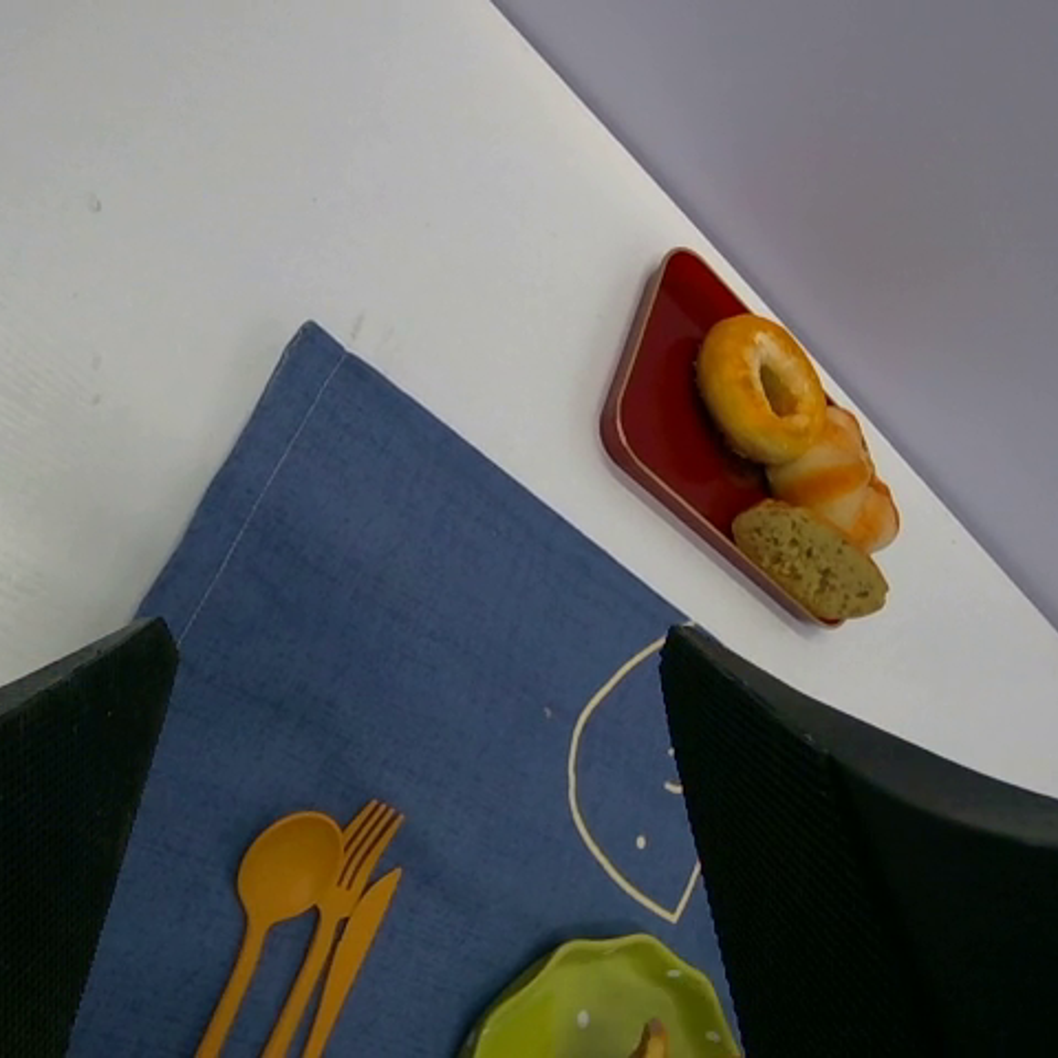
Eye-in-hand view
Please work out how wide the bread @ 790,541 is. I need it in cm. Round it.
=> 5 centimetres
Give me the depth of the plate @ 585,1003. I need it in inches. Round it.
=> 16 inches
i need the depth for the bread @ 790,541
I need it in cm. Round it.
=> 52 centimetres
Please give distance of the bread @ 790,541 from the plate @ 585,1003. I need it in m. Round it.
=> 0.29 metres
